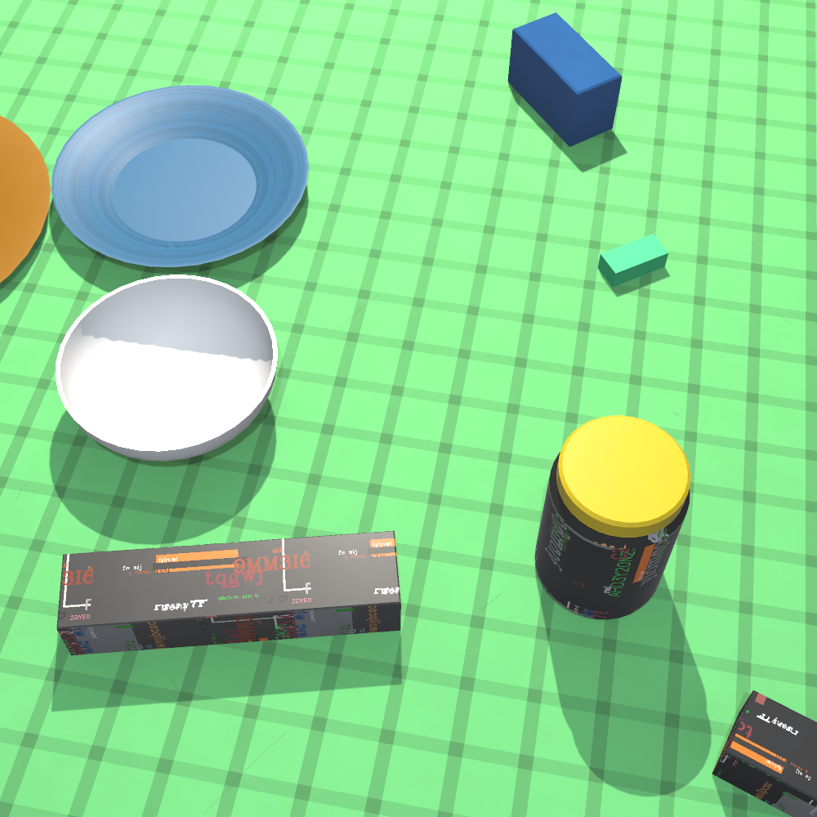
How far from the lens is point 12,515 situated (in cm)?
77.6

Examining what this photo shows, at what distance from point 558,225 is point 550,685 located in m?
0.368

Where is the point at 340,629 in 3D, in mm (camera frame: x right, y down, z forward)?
(-41, 131, 724)

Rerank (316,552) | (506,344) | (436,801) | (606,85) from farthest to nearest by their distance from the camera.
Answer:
(606,85) > (506,344) > (316,552) > (436,801)

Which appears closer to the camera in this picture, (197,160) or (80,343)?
(80,343)

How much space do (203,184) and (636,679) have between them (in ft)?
1.627

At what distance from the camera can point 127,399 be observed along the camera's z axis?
82.3 cm

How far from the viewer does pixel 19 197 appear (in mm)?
920

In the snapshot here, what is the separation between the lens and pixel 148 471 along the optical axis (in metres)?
0.796

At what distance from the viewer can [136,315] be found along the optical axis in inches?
32.94

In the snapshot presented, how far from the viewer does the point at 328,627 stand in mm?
720

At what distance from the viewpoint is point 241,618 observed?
0.701 metres

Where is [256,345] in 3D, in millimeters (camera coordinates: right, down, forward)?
(-103, -42, 824)

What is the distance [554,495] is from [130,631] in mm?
255

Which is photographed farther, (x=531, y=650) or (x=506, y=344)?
(x=506, y=344)

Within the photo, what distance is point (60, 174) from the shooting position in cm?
92.1

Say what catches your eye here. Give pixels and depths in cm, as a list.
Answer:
- bowl (167, 367): 83.9 cm
- block (564, 78): 93.5 cm

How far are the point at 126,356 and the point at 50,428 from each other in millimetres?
70
